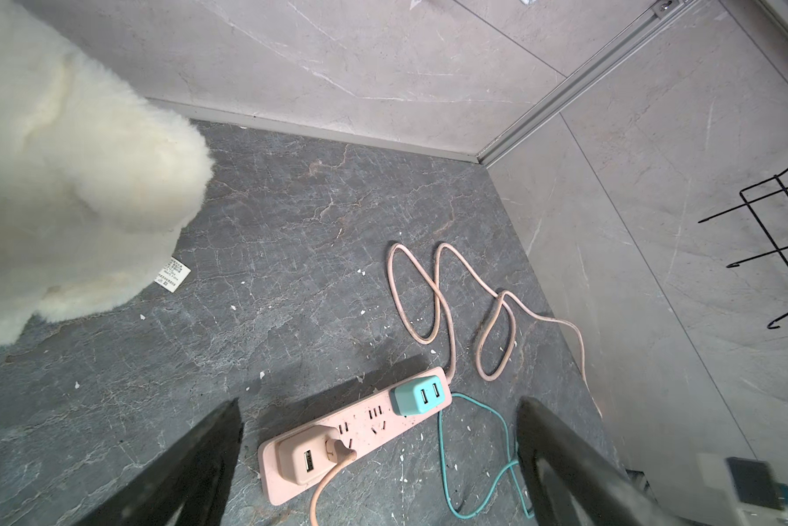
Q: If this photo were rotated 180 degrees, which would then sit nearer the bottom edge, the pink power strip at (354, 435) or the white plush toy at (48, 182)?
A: the white plush toy
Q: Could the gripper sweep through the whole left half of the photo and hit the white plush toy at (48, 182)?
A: yes
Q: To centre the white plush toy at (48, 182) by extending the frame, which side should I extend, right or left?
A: left
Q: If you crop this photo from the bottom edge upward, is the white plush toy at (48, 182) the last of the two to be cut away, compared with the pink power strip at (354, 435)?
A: yes
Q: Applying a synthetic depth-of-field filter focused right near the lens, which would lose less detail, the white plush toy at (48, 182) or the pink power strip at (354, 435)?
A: the white plush toy
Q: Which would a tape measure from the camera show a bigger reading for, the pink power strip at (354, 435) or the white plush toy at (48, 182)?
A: the pink power strip
